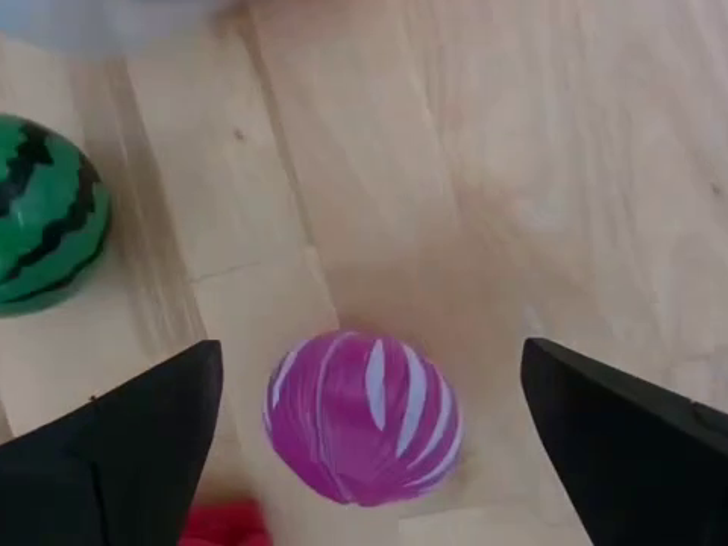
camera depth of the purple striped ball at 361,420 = 0.117 meters
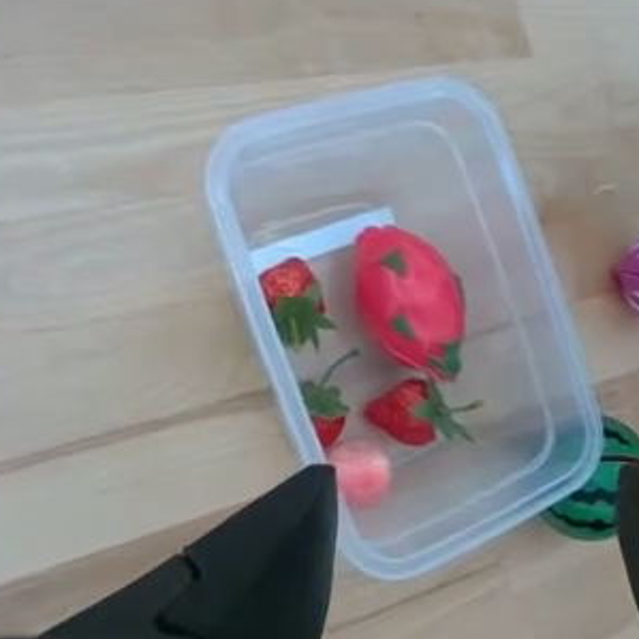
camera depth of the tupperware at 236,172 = 0.239 meters
